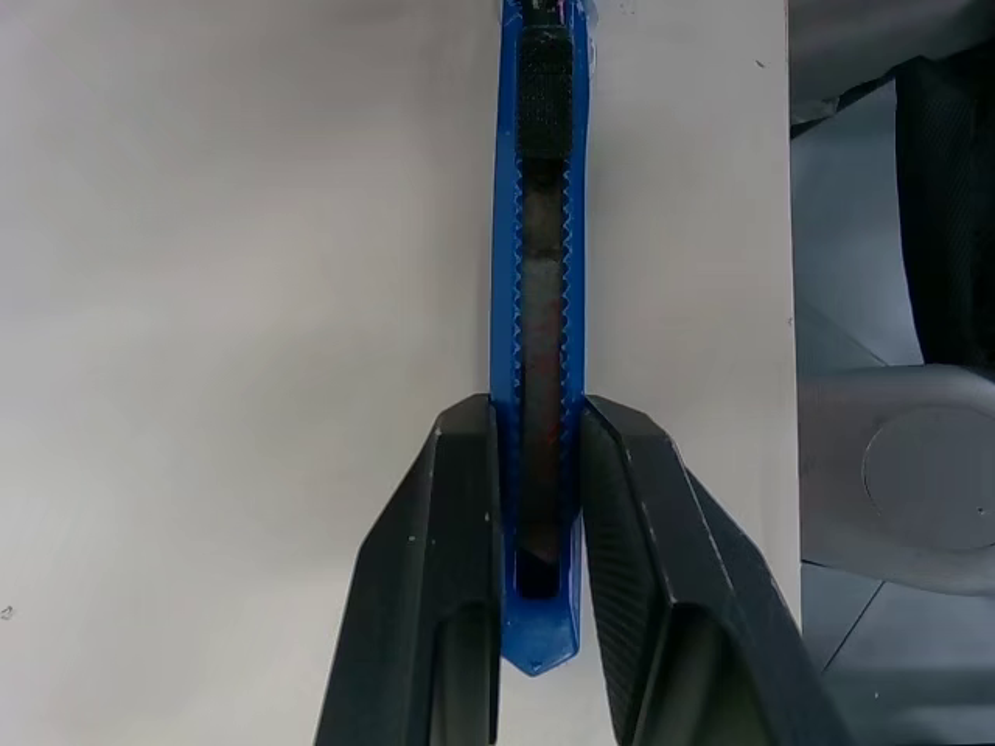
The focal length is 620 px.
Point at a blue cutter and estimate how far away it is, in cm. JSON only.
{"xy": [537, 296], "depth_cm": 9.6}
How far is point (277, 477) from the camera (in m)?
0.102
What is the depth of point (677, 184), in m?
0.109
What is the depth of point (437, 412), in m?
0.096
